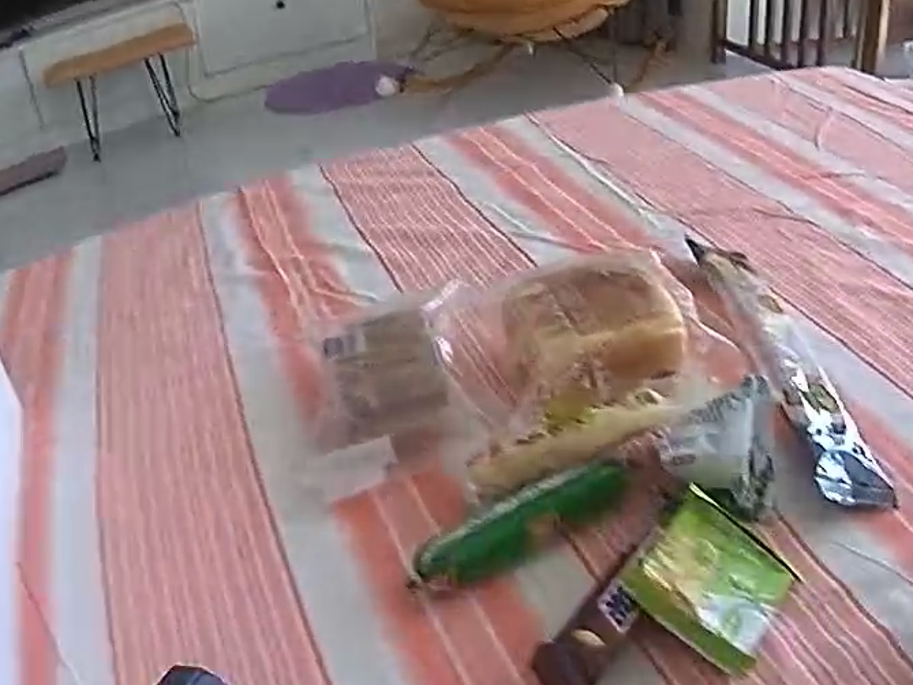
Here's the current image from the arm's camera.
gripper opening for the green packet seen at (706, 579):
54 mm.
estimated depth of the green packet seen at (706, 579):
295 mm.
